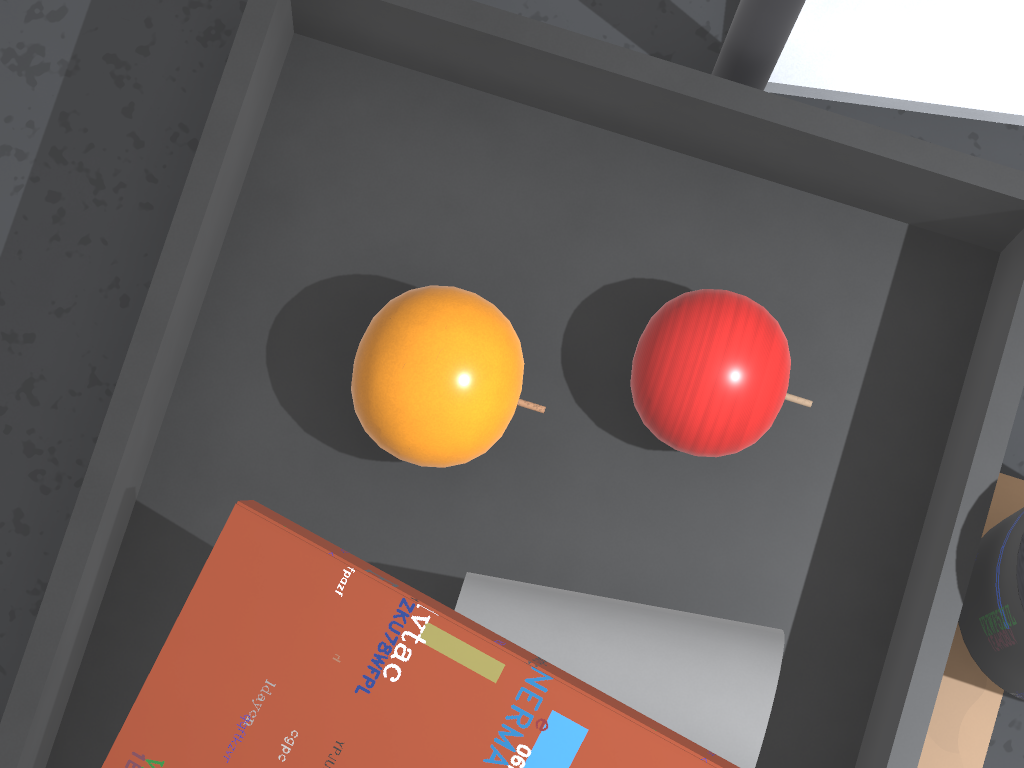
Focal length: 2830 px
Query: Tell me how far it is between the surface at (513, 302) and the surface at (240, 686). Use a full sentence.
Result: A straight line from the surface at (513, 302) to the surface at (240, 686) would be 7.6 inches long.
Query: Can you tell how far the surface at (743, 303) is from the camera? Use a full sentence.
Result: The camera's distance to the surface at (743, 303) comes out to 39.7 inches.
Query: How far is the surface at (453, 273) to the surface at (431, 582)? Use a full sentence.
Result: The surface at (453, 273) and the surface at (431, 582) sit about 4.6 inches from each other.
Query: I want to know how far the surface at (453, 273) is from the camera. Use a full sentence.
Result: The distance from the camera to the surface at (453, 273) is 41.6 inches.
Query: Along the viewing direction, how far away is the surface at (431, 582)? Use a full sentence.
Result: The image puts the surface at (431, 582) at a depth of 40.8 inches.
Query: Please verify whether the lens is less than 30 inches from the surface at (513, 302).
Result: no
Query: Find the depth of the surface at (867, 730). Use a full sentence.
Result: As far as I can tell, the surface at (867, 730) is 40.5 inches from the camera.
